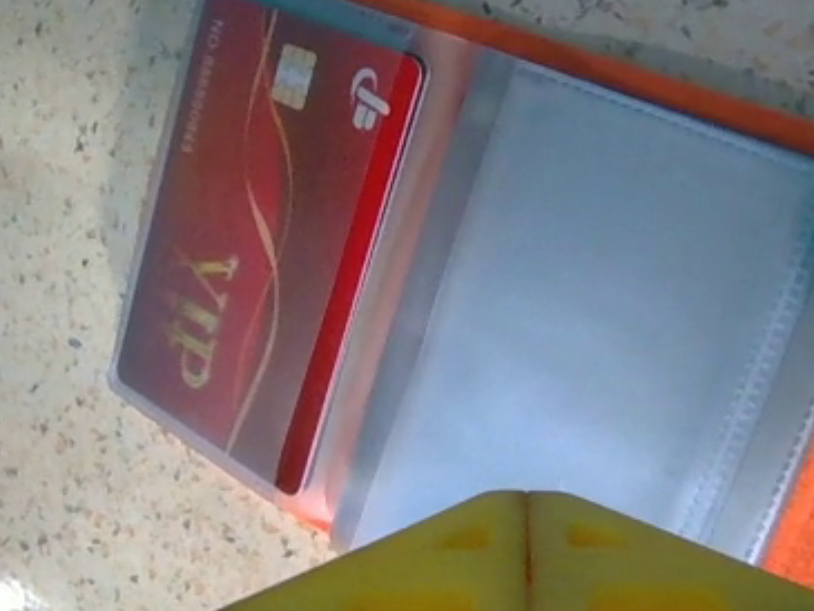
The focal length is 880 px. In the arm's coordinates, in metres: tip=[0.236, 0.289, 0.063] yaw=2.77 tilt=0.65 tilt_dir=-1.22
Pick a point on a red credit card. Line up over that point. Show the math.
Red credit card: pixel (297, 108)
Where the gripper would land: (654, 448)
Error right in the picture ≈ -0.067 m
Error up in the picture ≈ 0.056 m
Picture right, in the arm's axes = (cos(yaw), sin(yaw)) = (cos(2.77), sin(2.77)) = (-0.932, 0.363)
Picture up, in the arm's axes = (-sin(yaw), cos(yaw)) = (-0.363, -0.932)
Move = error right · picture right + error up · picture up = -0.067 · (-0.932, 0.363) + 0.056 · (-0.363, -0.932) = (0.042, -0.077) m
Goal = tip + move = (0.236, 0.289) + (0.042, -0.077) = (0.278, 0.212) m
Length of the move = √(0.042² + (-0.077)²) = 0.088 m
Lined up to begin with (within 0.02 m)? 0.088 ≥ 0.02, so no
